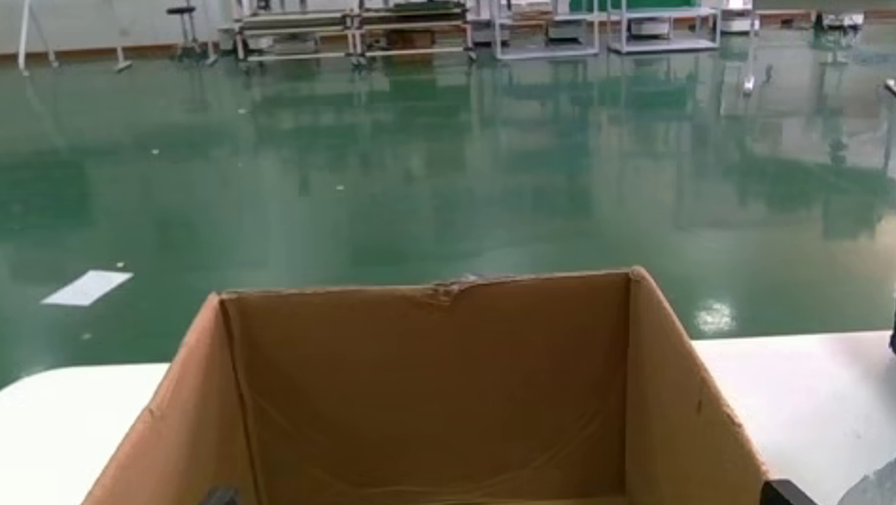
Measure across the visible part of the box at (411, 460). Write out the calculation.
Real span ≈ 24.5 cm
Endpoints: (109, 464), (757, 457)
Span in the image = √((757 − 109)² + (464 − 457)²) = 648 px
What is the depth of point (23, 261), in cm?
281.0
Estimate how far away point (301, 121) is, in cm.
457.9
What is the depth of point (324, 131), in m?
4.370
